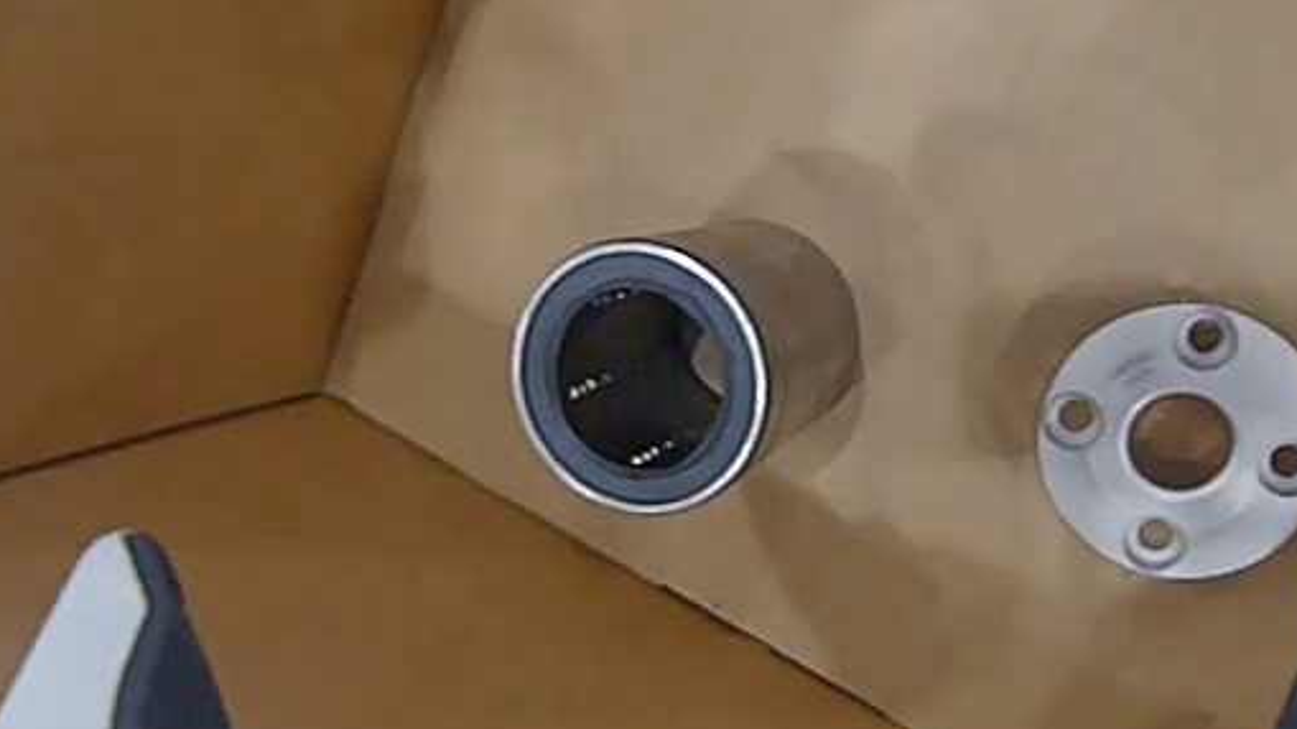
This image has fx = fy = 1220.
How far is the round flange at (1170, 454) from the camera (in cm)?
23.5
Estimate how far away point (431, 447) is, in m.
0.323
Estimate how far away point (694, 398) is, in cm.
24.7
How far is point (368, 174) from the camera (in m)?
0.301
